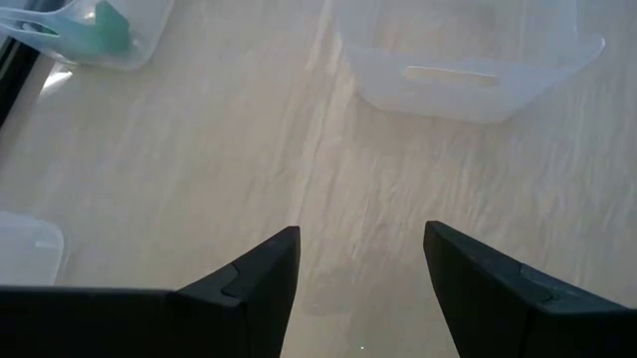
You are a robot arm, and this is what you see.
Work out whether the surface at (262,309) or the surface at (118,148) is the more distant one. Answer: I think the surface at (118,148).
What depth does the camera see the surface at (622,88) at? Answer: 23.3 centimeters or so.
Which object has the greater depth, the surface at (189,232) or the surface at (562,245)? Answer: Farther: the surface at (189,232)
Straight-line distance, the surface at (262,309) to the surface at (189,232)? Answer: roughly 20.7 centimeters
